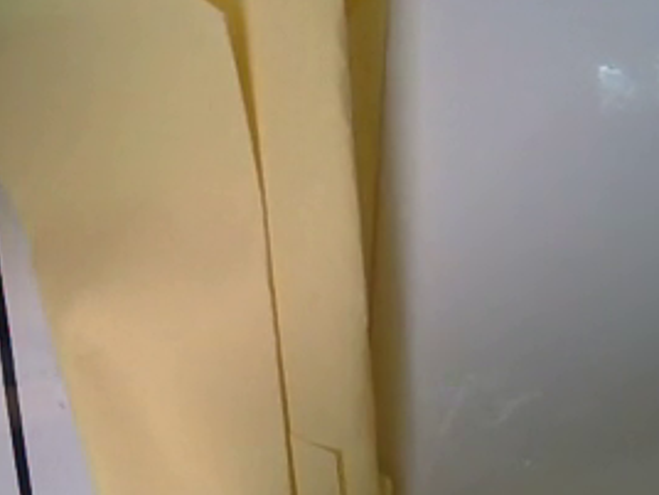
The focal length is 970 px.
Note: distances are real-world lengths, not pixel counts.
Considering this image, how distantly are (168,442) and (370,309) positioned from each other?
0.099 ft

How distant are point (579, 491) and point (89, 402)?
5.6cm

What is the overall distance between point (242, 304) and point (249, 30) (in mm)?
22

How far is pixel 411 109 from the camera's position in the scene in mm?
69

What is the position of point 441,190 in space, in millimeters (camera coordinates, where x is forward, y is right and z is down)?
(69, 8, -4)

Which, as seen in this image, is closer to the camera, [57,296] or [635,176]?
[635,176]

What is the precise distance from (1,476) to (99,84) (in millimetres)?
71

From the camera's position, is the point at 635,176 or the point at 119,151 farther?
the point at 119,151

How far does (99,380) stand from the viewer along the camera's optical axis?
0.100 meters

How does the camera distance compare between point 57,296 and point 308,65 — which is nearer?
point 308,65

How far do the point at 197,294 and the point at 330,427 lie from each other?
0.018 m

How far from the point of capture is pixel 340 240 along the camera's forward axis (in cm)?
7.3

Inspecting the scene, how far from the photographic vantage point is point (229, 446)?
0.086 metres

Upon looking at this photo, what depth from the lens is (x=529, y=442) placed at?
2.66 inches

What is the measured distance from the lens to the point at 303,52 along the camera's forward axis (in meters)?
0.072

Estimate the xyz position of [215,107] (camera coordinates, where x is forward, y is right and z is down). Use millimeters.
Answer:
(78, -9, -11)

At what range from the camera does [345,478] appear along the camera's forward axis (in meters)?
0.077

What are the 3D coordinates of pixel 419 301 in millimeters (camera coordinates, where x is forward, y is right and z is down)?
(71, 6, 4)

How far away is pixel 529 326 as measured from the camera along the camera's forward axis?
6.6 cm

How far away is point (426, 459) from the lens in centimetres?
7.4

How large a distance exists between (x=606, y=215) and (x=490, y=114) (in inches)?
0.40
